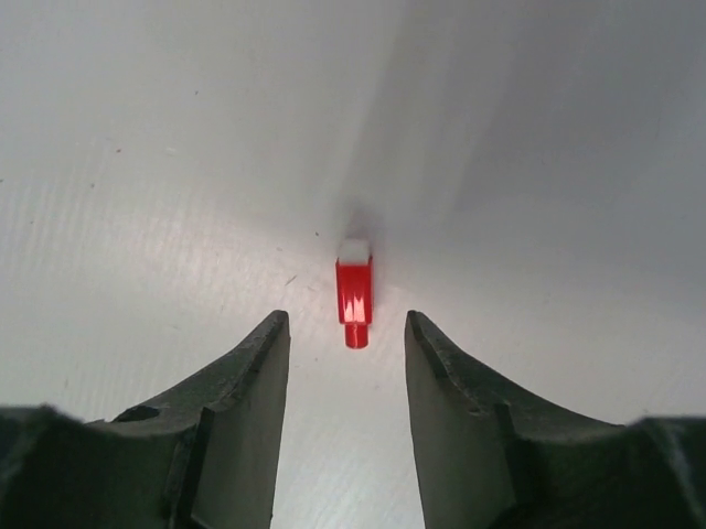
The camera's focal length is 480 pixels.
What's the depth of the surface at [309, 240] in this frame?
A) 1783 millimeters
B) 180 millimeters
C) 830 millimeters
D) 386 millimeters
=> B) 180 millimeters
Say the depth of the surface at [603, 31].
A) 438 millimeters
B) 147 millimeters
C) 304 millimeters
D) 212 millimeters
=> B) 147 millimeters
Estimate how far from the lens the surface at [227, 254] is.
A) 66 millimeters
B) 185 millimeters
C) 110 millimeters
=> B) 185 millimeters
In this picture, how far from the camera is the surface at [212, 349]?
A) 385 millimeters
B) 200 millimeters
=> B) 200 millimeters
Give me the difference in range between the surface at [150, 388] and the surface at [31, 126], the first being farther.
A) 35 millimeters
B) 17 millimeters
C) 8 millimeters
=> A) 35 millimeters
